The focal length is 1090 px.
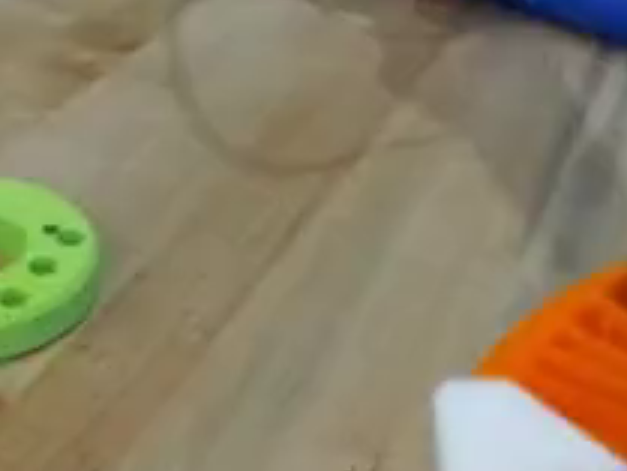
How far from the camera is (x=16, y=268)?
39.6 centimetres

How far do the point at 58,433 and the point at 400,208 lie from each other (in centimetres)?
18.7

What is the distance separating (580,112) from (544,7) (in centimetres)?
9.5

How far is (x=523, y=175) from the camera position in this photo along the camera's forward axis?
0.513m

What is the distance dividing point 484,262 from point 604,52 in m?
0.228

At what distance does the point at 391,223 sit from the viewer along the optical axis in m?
0.474

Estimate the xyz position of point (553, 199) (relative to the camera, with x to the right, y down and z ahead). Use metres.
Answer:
(0.112, -0.017, 0.500)

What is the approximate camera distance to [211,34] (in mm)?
594

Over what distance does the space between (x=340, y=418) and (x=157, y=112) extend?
20.9 centimetres

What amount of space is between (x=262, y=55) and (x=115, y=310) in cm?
21.4

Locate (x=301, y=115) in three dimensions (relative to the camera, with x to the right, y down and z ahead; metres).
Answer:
(-0.005, -0.059, 0.538)

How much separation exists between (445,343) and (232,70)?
217 millimetres

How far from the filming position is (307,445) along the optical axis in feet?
1.207

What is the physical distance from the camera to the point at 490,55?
23.94 inches

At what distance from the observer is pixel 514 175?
51.2cm

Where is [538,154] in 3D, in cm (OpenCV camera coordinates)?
(11.1, -4.0, 52.9)

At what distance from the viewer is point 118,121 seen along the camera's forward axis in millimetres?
517

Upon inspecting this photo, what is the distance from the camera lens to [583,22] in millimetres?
629
